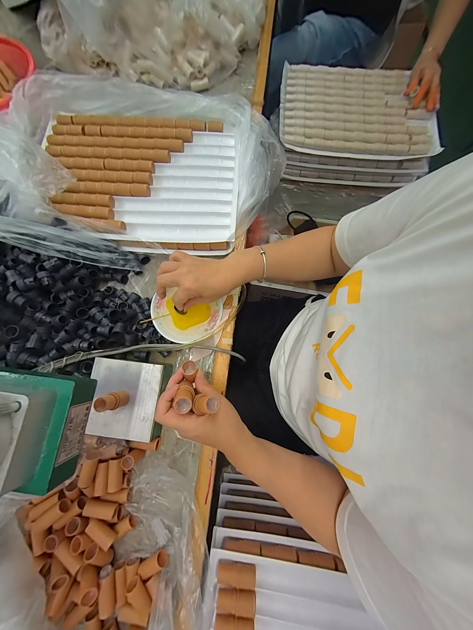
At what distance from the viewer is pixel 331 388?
23.7 centimetres

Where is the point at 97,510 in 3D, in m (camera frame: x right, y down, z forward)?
(-0.218, 0.306, 0.340)

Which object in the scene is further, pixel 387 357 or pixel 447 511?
pixel 387 357

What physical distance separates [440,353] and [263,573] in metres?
0.424

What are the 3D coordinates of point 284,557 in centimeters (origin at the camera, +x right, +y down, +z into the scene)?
(7.6, 38.5, 34.6)

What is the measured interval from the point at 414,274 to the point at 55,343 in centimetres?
50.1

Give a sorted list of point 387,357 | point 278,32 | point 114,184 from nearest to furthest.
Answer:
point 387,357, point 114,184, point 278,32

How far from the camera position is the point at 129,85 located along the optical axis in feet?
1.527

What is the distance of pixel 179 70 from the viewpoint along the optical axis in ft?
1.744

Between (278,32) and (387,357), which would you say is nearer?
(387,357)

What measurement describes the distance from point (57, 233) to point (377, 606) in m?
0.653

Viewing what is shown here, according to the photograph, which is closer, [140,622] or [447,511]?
[447,511]

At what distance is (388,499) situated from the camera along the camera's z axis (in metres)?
0.178

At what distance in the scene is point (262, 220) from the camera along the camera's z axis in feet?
2.192

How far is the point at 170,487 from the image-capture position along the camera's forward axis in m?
0.374

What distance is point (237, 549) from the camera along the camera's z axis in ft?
1.141

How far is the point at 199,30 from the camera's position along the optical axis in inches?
20.10

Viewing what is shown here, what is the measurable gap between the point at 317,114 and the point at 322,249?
53.7cm

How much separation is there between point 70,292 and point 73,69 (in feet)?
2.220

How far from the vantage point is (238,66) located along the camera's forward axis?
0.581 meters

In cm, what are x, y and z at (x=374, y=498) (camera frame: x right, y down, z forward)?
(12.0, 16.1, 19.0)

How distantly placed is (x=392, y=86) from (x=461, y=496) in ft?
3.289

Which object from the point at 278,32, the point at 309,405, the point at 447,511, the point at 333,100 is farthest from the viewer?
the point at 278,32
